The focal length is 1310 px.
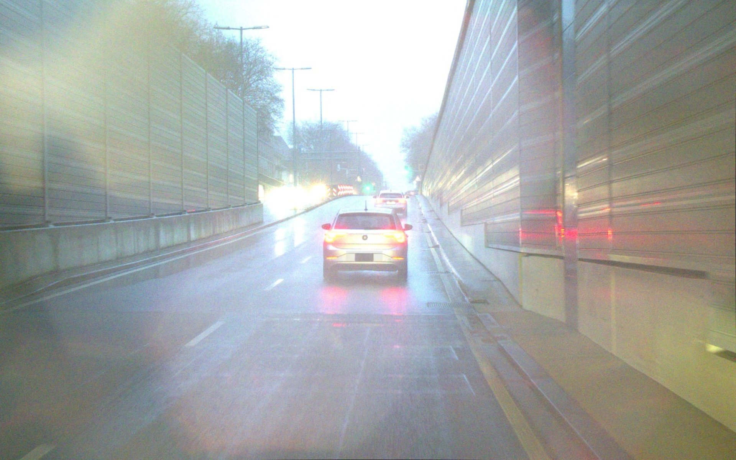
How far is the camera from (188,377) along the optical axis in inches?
465

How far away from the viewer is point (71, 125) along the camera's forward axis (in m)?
25.6

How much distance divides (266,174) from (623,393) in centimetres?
4870

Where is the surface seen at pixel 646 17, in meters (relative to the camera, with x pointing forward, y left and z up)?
(11.55, -2.47, 1.82)

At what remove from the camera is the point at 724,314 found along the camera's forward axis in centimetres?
901

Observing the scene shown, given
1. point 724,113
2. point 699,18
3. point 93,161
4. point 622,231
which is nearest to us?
point 724,113

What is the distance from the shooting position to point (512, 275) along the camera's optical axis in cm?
2263

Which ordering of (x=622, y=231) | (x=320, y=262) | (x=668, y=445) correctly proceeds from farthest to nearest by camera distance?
(x=320, y=262) > (x=622, y=231) > (x=668, y=445)

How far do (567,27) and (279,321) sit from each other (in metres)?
5.29

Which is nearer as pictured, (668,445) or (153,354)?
(668,445)

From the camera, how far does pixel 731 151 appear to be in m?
8.70

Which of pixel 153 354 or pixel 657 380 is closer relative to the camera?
pixel 657 380

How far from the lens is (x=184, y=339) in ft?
49.0

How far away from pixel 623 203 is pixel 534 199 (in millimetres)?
5897

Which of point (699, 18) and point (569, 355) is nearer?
point (699, 18)

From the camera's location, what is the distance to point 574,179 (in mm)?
16530

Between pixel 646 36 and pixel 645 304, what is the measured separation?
2385 millimetres

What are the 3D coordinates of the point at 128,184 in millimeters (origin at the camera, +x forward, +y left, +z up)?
(30548, 5522, 932)

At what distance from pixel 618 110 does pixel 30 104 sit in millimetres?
12767

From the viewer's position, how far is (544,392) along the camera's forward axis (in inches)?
433

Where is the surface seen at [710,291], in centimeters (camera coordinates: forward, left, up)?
(934, -245, -47)

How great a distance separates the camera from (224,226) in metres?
44.1

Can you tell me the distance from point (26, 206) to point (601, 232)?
450 inches
